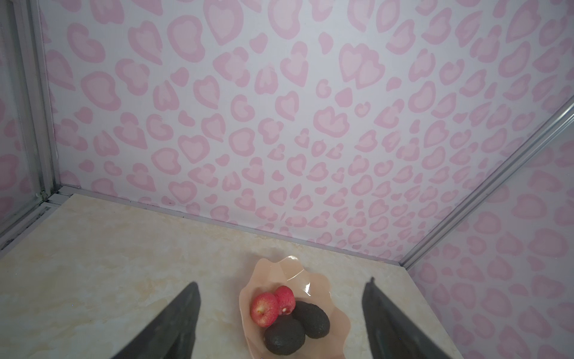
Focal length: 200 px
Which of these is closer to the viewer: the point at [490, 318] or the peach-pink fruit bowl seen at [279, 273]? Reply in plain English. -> Between the point at [490, 318] and the peach-pink fruit bowl seen at [279, 273], the one closer to the camera is the peach-pink fruit bowl seen at [279, 273].
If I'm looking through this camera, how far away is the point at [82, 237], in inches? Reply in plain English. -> The point at [82, 237] lies at roughly 16.3 in from the camera.
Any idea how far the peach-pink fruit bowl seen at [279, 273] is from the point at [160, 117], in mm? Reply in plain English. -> In the real scene, the peach-pink fruit bowl seen at [279, 273] and the point at [160, 117] are separated by 442 mm, point to point.
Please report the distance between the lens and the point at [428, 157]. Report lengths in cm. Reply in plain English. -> The camera is separated from the point at [428, 157] by 60.5 cm.
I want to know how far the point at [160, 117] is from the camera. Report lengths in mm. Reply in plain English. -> The camera is separated from the point at [160, 117] by 455 mm.
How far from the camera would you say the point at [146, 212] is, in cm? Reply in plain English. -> The estimated depth of the point at [146, 212] from the camera is 52.4 cm.
